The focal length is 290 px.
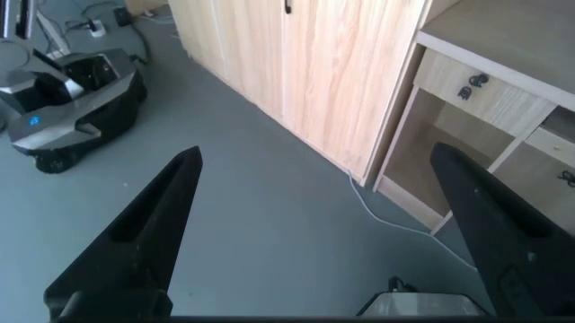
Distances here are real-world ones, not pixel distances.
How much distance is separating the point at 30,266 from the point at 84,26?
1511mm

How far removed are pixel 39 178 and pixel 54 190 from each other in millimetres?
97

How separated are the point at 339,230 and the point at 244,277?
0.382 meters

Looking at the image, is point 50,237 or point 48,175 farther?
point 48,175

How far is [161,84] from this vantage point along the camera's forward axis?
156.2 cm

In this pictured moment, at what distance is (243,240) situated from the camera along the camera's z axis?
109.0 cm

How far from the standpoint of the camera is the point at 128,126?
4.414 feet

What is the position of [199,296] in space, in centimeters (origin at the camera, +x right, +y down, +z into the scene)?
(-29.1, 42.4, 97.3)

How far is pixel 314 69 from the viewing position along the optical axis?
0.993 meters

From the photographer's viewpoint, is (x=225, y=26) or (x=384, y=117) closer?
(x=384, y=117)

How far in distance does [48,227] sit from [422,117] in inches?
54.93

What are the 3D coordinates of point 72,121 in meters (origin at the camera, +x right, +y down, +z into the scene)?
(-0.835, -0.175, 1.150)

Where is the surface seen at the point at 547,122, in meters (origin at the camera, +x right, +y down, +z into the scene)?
(0.557, -0.096, 0.646)

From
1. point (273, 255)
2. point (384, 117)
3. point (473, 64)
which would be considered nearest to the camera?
point (473, 64)

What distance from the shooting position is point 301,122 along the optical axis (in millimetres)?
1226

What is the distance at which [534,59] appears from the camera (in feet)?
2.064

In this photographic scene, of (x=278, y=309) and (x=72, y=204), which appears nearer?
(x=278, y=309)

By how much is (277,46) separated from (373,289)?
898mm

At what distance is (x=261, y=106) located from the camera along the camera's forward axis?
4.485ft

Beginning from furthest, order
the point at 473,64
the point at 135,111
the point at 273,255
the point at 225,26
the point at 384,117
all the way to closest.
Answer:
the point at 135,111, the point at 225,26, the point at 273,255, the point at 384,117, the point at 473,64

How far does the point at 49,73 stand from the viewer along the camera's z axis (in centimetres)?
117.5

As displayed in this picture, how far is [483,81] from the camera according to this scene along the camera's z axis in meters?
0.660

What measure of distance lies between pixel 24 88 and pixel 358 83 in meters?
1.344
